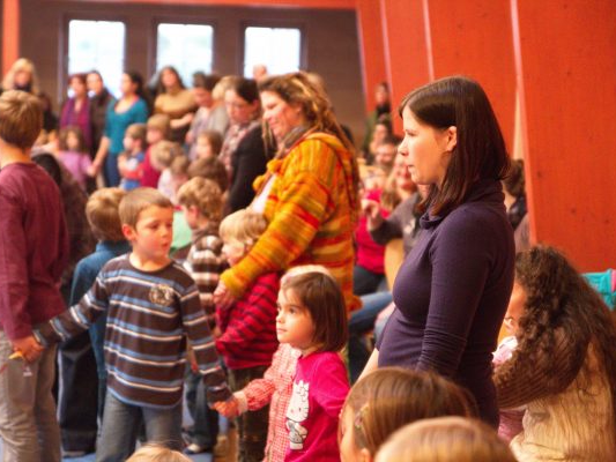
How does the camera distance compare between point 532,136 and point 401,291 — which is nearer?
point 401,291

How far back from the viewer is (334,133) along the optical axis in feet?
13.0

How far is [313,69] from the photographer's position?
17425 mm

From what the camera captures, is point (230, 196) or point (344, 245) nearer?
point (344, 245)

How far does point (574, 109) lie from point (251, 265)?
1.54 metres

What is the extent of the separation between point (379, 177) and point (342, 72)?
10683 mm

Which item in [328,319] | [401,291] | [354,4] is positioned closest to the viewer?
[401,291]

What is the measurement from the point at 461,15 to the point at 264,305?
9.59 feet

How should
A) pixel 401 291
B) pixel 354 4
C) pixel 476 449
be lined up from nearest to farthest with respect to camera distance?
pixel 476 449
pixel 401 291
pixel 354 4

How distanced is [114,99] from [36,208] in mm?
8157

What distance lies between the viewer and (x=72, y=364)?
4576mm

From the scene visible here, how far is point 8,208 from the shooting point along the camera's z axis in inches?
142

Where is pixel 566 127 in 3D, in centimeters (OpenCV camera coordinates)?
(109, -44, 431)

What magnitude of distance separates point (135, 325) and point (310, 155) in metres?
0.89

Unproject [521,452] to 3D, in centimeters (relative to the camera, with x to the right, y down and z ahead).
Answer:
(61, 63, 292)

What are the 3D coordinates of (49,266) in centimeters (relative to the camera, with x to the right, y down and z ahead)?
(-97, 13, 380)

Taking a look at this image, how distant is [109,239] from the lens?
4.37 m

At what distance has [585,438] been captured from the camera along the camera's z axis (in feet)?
9.25

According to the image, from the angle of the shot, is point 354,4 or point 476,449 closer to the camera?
point 476,449

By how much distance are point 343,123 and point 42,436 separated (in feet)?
46.3

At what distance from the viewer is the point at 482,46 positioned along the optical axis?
19.7 ft

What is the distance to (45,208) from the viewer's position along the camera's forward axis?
3763 millimetres

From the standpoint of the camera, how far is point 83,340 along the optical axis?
15.0 ft
